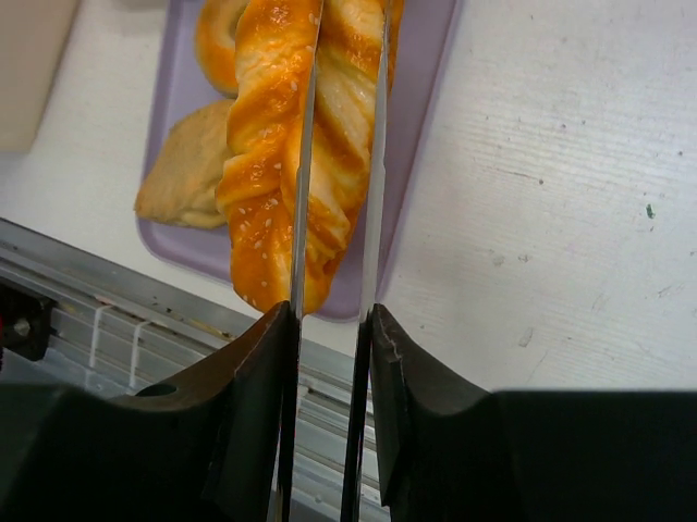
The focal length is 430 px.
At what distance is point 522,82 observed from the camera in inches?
10.25

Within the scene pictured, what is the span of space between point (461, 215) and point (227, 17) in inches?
8.02

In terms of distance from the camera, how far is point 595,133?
25.0 centimetres

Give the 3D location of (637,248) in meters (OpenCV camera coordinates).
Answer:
(0.171, -0.011, 0.249)

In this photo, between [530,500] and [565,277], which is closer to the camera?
[530,500]

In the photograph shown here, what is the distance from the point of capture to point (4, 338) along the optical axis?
44.2 cm

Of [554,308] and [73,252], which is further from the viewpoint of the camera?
[73,252]

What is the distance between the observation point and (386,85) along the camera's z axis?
18.9 cm

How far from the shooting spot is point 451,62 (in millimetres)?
273

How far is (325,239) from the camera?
0.200m

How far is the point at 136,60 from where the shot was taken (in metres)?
0.357

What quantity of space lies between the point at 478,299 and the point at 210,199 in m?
0.186

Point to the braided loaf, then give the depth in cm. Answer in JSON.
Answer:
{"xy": [267, 141], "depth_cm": 20.4}

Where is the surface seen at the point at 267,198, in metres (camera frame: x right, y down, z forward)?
(-0.041, -0.034, 0.213)

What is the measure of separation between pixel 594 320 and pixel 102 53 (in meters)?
0.440

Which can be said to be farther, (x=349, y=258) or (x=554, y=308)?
(x=349, y=258)

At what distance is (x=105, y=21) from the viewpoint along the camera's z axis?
36.4cm

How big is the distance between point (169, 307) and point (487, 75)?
316 millimetres
